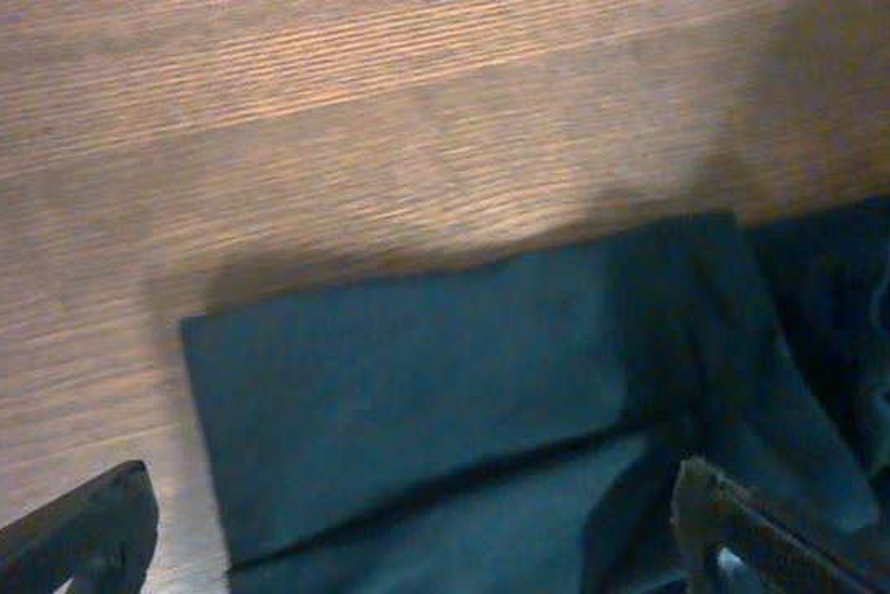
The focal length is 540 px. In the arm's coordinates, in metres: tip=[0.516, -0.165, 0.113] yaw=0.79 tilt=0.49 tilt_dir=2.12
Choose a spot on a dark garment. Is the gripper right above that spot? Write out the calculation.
Dark garment: pixel (459, 414)
Where the gripper would land: (381, 398)
Gap right in the image ≈ 0.028 m
Gap up in the image ≈ -0.006 m
Image right, in the arm's axes = (cos(yaw), sin(yaw)) = (cos(0.79), sin(0.79)) = (0.704, 0.710)
Image up, in the arm's axes = (-sin(yaw), cos(yaw)) = (-0.710, 0.704)
Move = gap right * image right + gap up * image up = 0.028 * (0.704, 0.710) + (-0.006) * (-0.710, 0.704) = (0.024, 0.016) m
Target = tip + move = (0.516, -0.165) + (0.024, 0.016) = (0.540, -0.149) m
Length of the move = sqrt(0.024^2 + 0.016^2) = 0.029 m
Lined up (within 0.02 m)? 0.029 >= 0.02, so no
